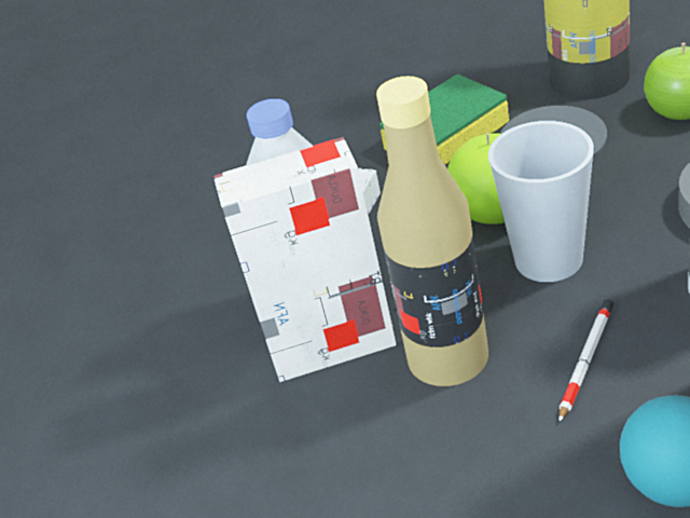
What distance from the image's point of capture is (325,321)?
76.2cm

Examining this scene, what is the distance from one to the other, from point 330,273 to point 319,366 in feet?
0.289

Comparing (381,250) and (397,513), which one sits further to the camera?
(381,250)

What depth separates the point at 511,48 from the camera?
3.566 ft

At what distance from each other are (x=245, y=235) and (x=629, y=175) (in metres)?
0.371

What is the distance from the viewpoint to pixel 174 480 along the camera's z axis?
2.412 feet

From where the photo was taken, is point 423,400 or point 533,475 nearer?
point 533,475

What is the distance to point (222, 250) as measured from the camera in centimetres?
92.1

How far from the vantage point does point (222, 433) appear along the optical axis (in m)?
0.760

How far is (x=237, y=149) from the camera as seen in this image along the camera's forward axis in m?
1.038

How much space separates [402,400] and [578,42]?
0.399 meters

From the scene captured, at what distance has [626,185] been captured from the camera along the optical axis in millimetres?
887

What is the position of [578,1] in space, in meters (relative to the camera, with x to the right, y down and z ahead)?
(0.206, -0.227, 0.928)

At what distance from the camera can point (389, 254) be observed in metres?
0.692

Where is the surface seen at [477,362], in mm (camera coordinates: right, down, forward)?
(94, 74, 751)

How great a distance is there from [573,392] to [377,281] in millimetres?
156
